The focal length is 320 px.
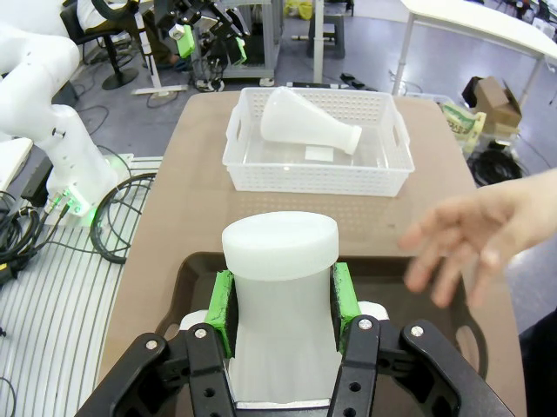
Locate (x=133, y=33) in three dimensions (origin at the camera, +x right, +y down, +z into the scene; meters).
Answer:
(-1.082, -1.370, 1.891)

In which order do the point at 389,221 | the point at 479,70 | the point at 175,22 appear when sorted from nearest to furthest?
the point at 175,22, the point at 389,221, the point at 479,70

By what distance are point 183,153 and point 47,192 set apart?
46.5 cm

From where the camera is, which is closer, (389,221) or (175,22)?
(175,22)

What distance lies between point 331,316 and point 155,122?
90.99 inches

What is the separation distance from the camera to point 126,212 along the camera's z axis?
2.220 feet

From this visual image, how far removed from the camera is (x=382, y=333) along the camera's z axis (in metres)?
0.106

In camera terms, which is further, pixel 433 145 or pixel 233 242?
pixel 433 145

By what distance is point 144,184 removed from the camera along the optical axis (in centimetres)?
71.2

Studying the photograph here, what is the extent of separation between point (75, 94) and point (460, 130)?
321.6cm

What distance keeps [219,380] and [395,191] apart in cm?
45.7

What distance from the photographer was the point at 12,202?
696 millimetres

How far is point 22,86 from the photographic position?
394 mm

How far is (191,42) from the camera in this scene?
324 millimetres

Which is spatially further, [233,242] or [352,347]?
[233,242]

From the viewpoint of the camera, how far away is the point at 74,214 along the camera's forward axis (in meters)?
0.665

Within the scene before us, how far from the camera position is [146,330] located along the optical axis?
38.7cm

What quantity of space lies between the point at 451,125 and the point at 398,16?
8.824 ft

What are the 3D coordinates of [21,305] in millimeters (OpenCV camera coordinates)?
(-606, 206, 543)

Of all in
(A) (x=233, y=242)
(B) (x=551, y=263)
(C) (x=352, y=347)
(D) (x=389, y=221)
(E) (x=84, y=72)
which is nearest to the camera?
(C) (x=352, y=347)

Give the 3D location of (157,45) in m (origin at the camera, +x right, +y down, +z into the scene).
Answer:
(-1.050, -1.481, 2.296)

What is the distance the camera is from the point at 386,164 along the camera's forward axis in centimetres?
53.7

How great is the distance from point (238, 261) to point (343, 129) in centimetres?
44.1
